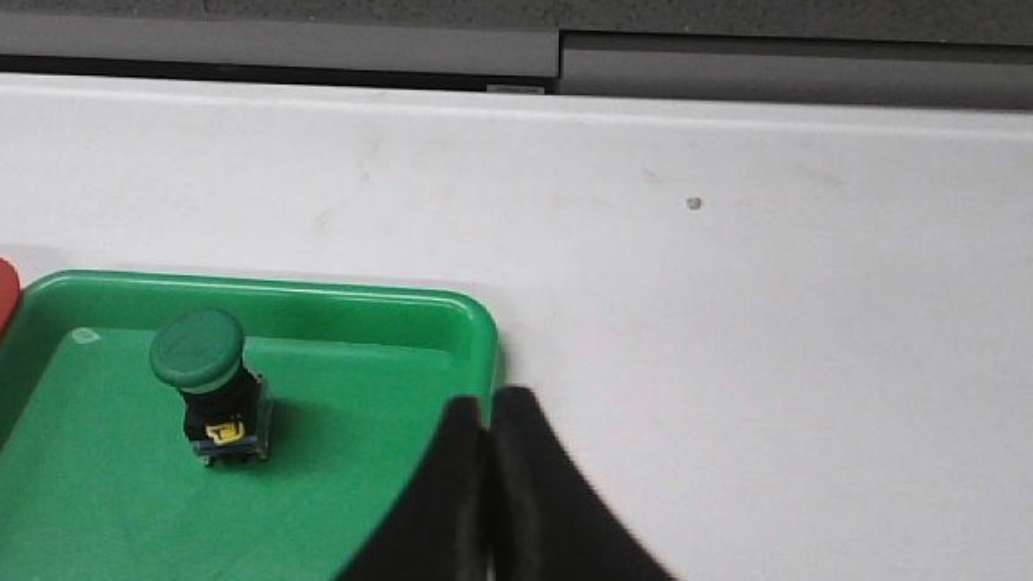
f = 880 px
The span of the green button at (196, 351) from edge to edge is 4 cm.
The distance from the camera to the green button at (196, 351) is 37 cm.
